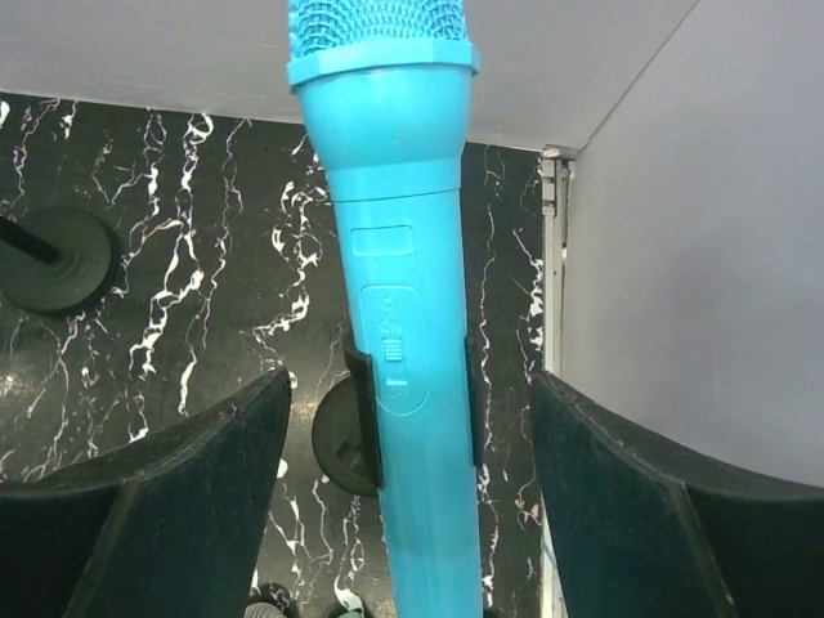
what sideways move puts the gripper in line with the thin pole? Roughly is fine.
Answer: Left: 33 cm.
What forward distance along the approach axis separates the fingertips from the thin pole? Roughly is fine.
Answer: 24 cm.
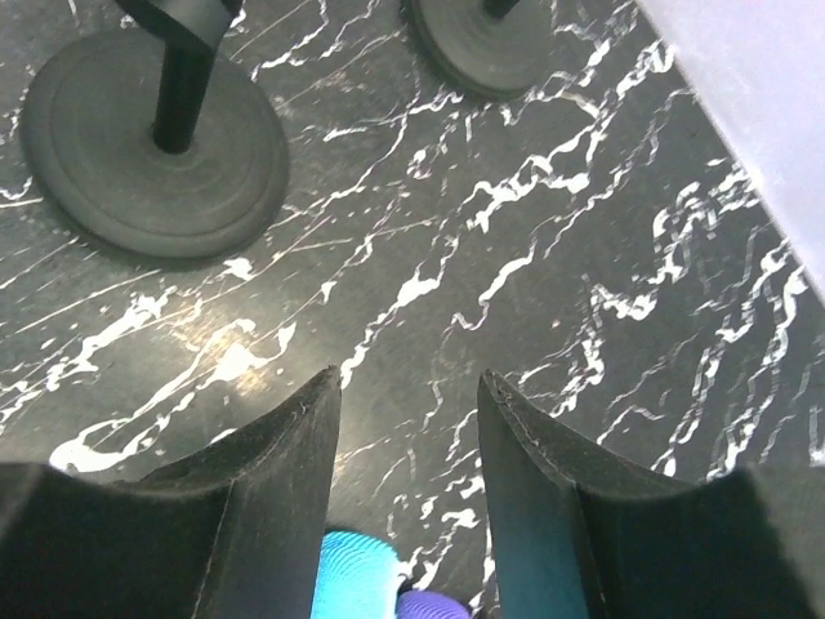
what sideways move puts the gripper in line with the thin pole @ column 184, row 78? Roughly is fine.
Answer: Left: 8 cm.
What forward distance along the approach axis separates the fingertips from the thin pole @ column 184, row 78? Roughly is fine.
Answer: 10 cm.
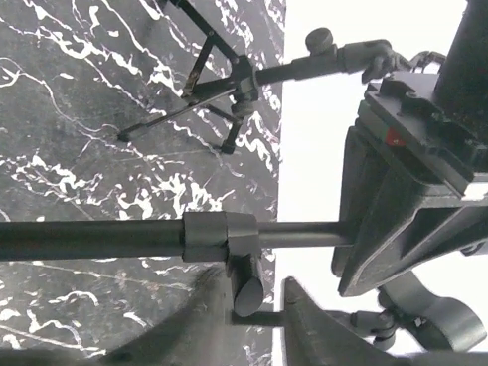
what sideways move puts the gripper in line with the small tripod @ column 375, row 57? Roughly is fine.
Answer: Right: 9 cm.
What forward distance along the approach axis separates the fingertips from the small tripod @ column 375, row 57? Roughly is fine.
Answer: 22 cm.
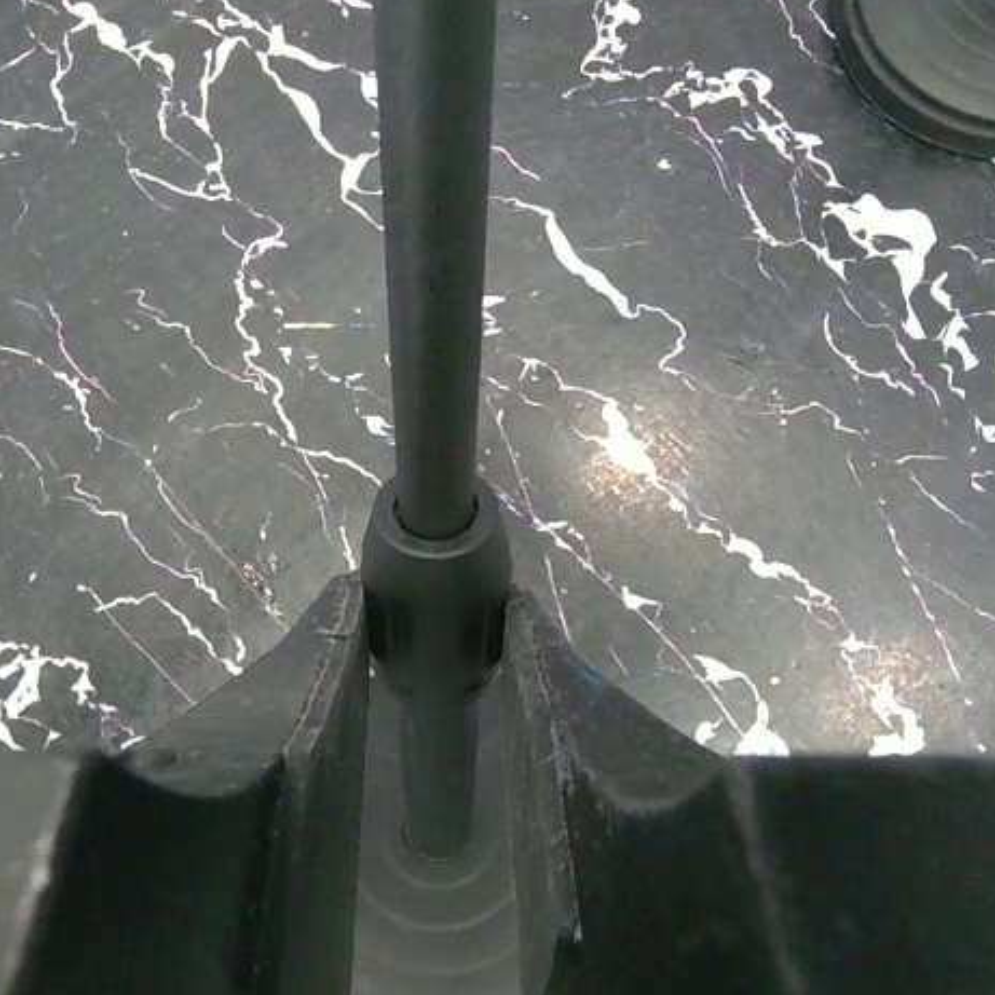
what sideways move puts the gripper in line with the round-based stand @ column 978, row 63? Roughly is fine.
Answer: Right: 19 cm.
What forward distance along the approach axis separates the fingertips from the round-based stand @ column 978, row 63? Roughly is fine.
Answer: 23 cm.
